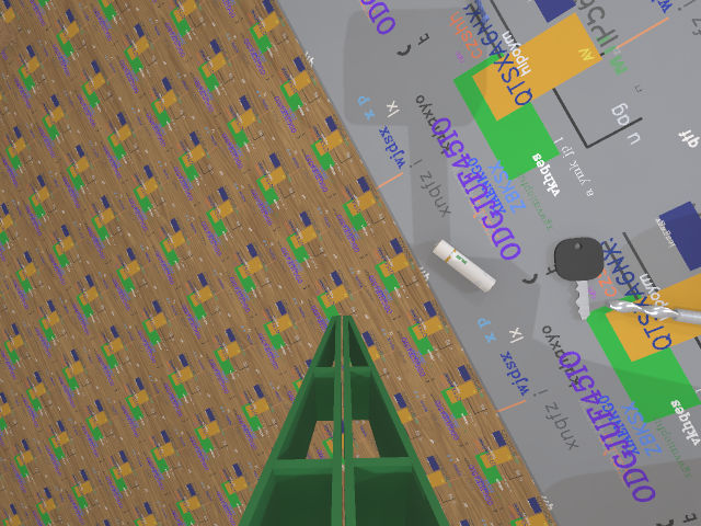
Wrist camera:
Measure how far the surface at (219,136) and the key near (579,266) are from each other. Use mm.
Roughly 1118 millimetres

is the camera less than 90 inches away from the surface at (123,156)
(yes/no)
Yes

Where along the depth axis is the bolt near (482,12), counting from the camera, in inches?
Roughly 9.1 inches

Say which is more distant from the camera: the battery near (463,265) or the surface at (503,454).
The surface at (503,454)

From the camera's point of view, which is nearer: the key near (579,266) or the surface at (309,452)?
The key near (579,266)

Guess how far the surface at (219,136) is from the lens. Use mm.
Roughly 1123 millimetres

